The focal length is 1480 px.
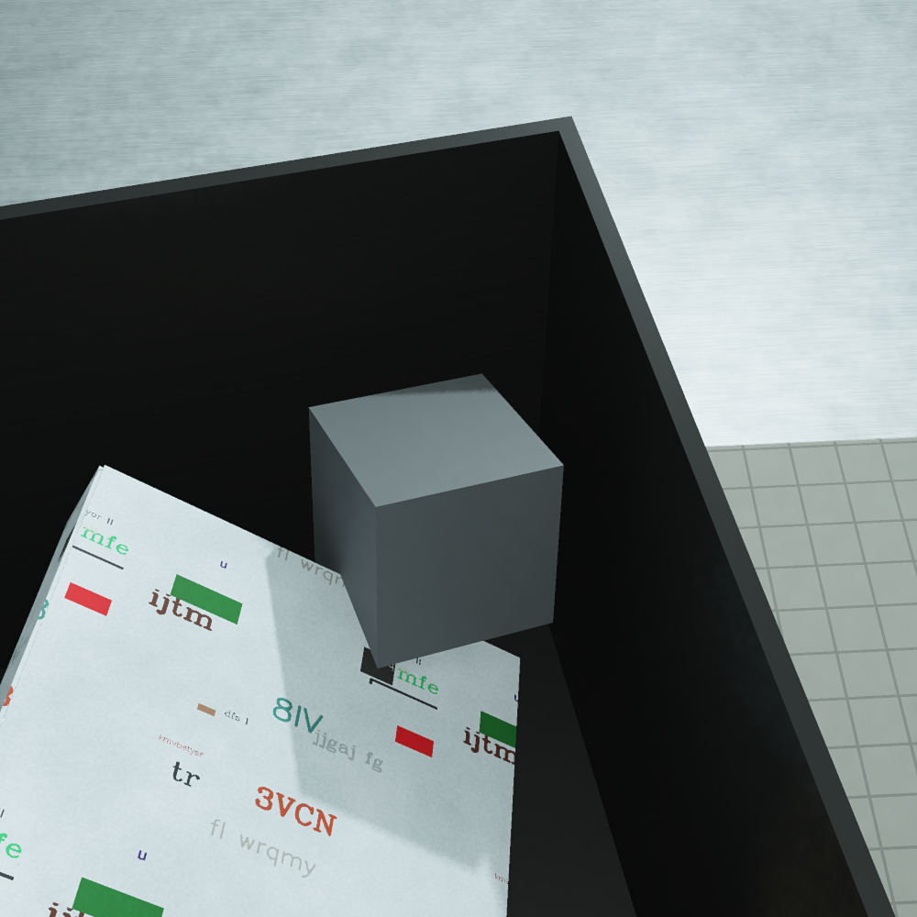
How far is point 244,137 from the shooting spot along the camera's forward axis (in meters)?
1.642

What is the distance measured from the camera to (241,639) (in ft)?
1.129

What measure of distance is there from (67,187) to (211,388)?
4.046ft

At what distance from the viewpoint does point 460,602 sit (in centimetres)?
36.1

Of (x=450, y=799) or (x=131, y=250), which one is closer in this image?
(x=450, y=799)

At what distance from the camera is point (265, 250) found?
404 millimetres

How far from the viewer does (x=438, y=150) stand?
0.389 m

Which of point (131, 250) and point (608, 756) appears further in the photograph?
point (608, 756)

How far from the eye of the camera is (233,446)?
46.9cm

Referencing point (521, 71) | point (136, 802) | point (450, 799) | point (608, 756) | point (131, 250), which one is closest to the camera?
point (136, 802)

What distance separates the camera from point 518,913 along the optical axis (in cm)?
48.9

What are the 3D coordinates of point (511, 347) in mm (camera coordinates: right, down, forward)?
(16, -35, 461)

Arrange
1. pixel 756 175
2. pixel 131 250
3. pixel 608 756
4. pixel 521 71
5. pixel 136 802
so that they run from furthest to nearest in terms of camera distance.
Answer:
pixel 521 71 → pixel 756 175 → pixel 608 756 → pixel 131 250 → pixel 136 802

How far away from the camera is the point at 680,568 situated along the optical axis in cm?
35.3

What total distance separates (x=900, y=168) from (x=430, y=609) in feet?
4.546

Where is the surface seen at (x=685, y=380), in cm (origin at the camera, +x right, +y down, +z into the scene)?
(22.0, -7.6, 143.6)

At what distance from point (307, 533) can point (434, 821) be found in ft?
0.635

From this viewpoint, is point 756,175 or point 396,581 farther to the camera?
point 756,175

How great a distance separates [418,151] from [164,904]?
200 millimetres

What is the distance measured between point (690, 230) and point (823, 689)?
1.067m

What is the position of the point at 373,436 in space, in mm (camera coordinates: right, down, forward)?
(-21, -5, 361)

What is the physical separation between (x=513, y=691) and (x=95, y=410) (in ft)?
0.507

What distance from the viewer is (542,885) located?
0.495m
